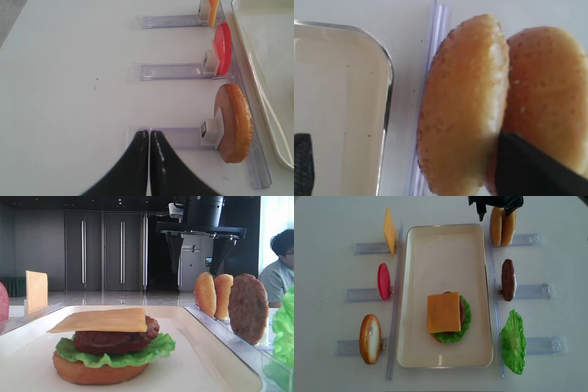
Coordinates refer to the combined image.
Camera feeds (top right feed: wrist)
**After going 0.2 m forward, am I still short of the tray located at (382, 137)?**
no

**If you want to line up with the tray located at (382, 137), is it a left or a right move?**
left

